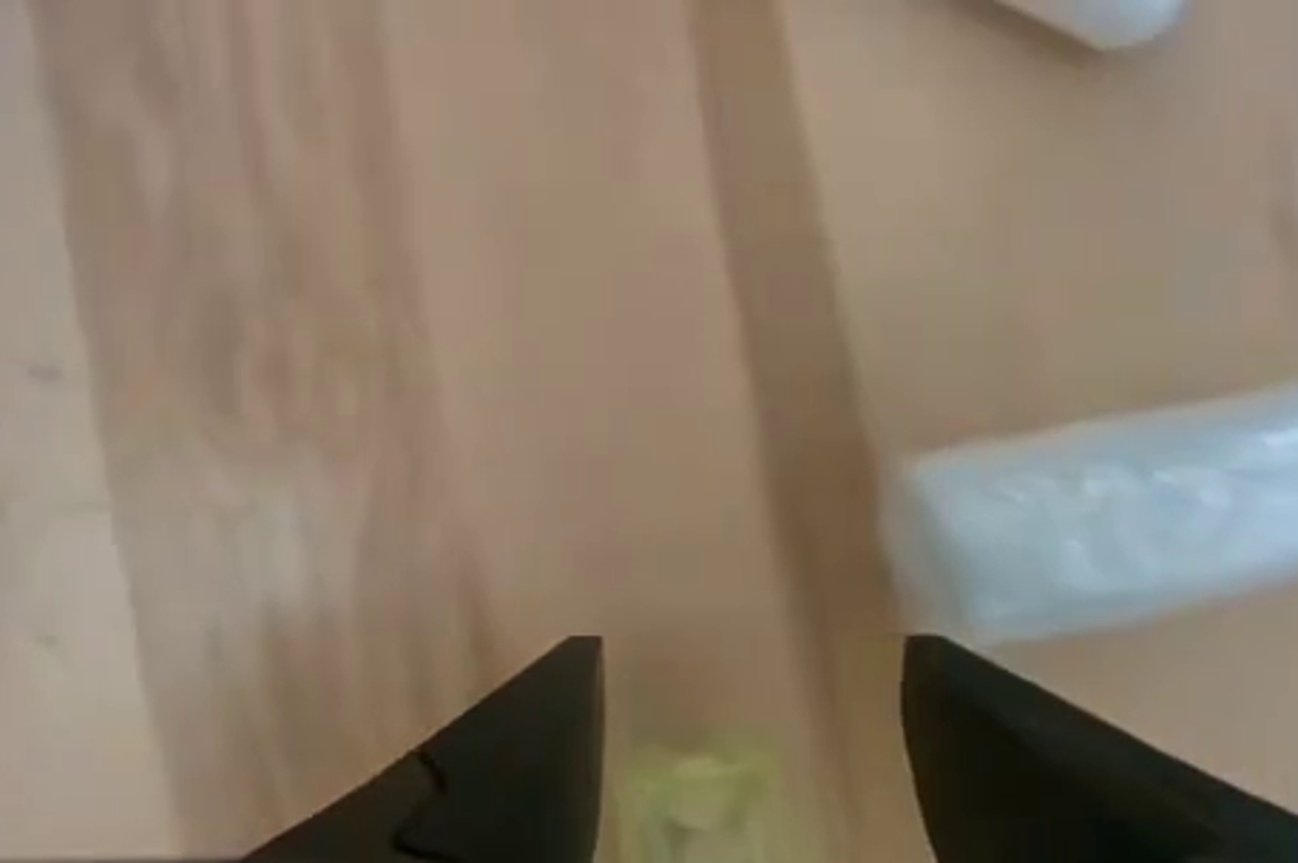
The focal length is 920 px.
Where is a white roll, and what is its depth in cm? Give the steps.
Pixel: (1188, 512)
Endpoints: (1177, 406), (1213, 598)
Apparent size = sqrt((1213 - 1177)^2 + (598 - 406)^2) = 195 px
True size: about 2.8 cm
Distance = focal length * true size / apparent size = 920 * 2.8 / 195 = 13.2 cm
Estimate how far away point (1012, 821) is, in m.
0.079
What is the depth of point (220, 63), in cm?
12.7
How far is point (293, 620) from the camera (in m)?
0.126
